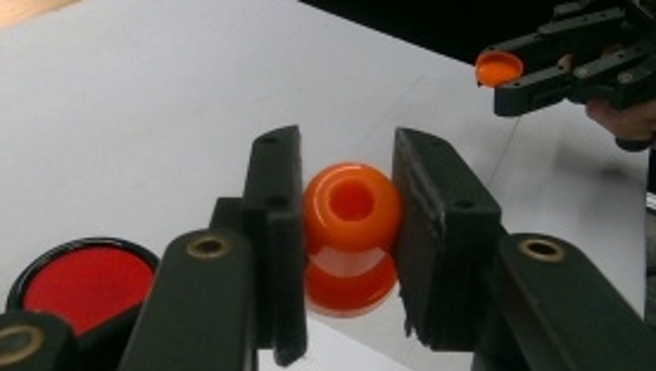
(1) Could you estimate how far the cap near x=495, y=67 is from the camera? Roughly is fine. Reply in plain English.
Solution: It's roughly 0.32 metres from the lens.
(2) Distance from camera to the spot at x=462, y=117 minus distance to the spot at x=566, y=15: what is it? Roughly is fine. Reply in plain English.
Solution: The spot at x=462, y=117 sits 0.10 metres further back.
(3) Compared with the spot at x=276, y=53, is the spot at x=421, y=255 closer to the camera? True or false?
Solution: true
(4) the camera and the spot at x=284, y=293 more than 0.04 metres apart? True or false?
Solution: true
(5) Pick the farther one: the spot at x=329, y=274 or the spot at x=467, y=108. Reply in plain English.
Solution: The spot at x=467, y=108.
